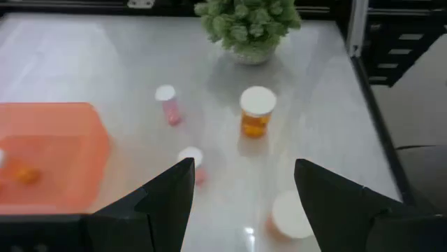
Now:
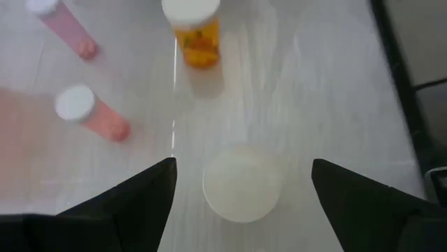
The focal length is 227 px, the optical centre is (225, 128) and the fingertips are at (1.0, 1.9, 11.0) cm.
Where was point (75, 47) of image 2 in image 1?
[168, 118]
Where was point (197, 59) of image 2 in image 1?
[251, 131]
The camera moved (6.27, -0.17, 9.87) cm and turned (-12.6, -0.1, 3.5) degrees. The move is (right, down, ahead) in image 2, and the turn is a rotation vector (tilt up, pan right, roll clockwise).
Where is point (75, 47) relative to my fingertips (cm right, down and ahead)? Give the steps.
Same point in image 1: (168, 118)
Lens distortion: small
With the camera's turn undone = (168, 118) rotated by (12.6, 0.1, -3.5) degrees = (164, 70)
Parallax in x = 164 - 75 = 89 px
Pixels from centre = 164 - 225 = -61 px
Depth = (focal length · move right - pixels from centre · move ahead) / parallax = (227 · 6.27 - (-61) · 9.87) / 89 = (1423.29 - (-602.07)) / 89 = 2025.36 / 89 = 22.8 cm
Right of the camera ≈ -15.3 cm
Down from the camera ≈ -8.1 cm
Offset = (right, down, depth) - fingertips = (-15.3, -8.1, 22.8) - (1.0, 1.9, 11.0) = (-16.3, -10.0, 11.8) cm
Between the fingers? no
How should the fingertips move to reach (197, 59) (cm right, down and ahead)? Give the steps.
Same point in image 1: (251, 131)
Lens distortion: small
With the camera's turn undone = (251, 131) rotated by (12.6, 0.1, -3.5) degrees = (251, 79)
Parallax in x = 251 - 197 = 54 px
Pixels from centre = 251 - 225 = 26 px
Depth = (focal length · move right - pixels from centre · move ahead) / parallax = (227 · 6.27 - 26 · 9.87) / 54 = (1423.29 - 256.62) / 54 = 1166.67 / 54 = 21.6 cm
Right of the camera = (x - centre x) · depth / focal length = (197 - 225) · 21.6 / 227 = -2.7 cm
Down from the camera = (y - centre y) · depth / focal length = (59 - 128) · 21.6 / 227 = -6.6 cm
Offset = (right, down, depth) - fingertips = (-2.7, -6.6, 21.6) - (1.0, 1.9, 11.0) = (-3.7, -8.5, 10.6) cm
Between the fingers? no
